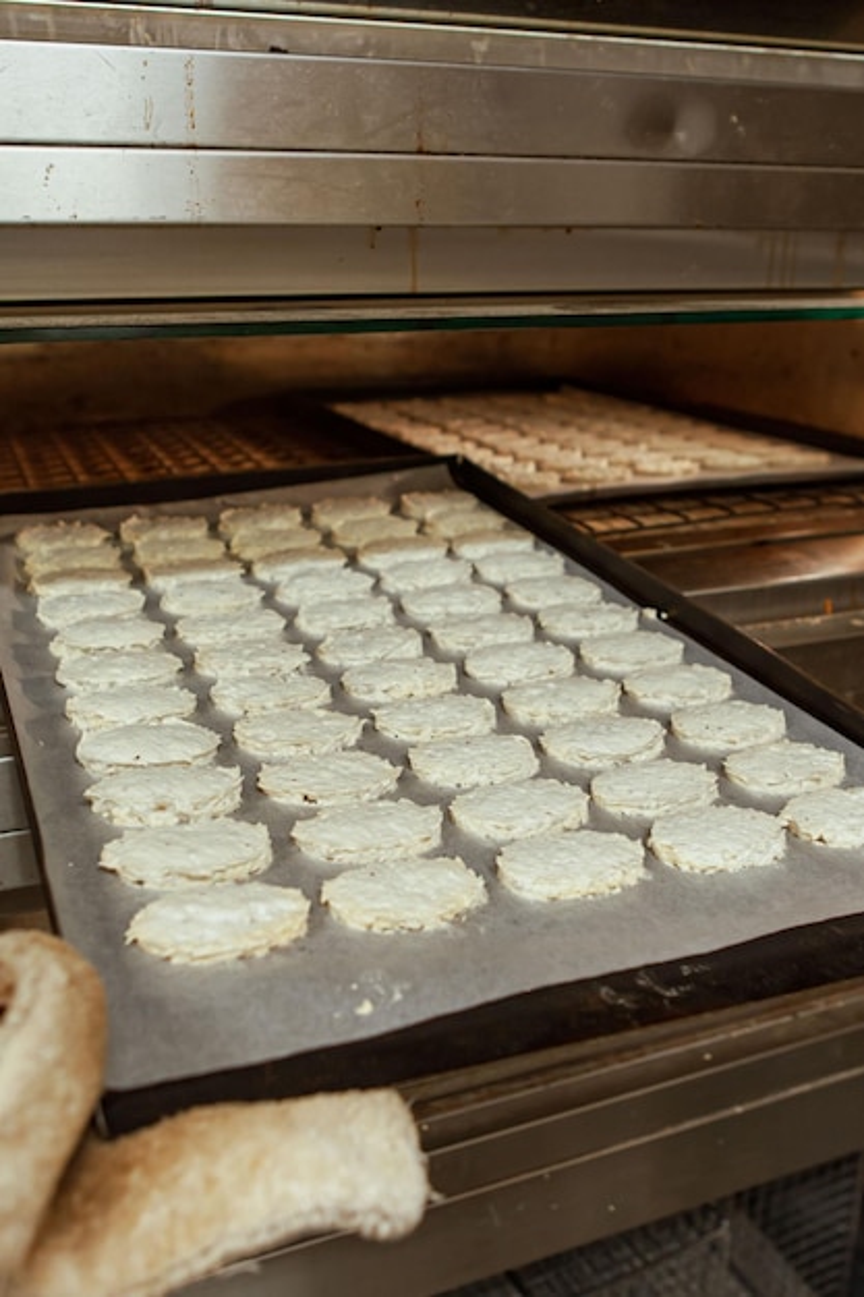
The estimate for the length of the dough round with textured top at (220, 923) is 0.072 meters.
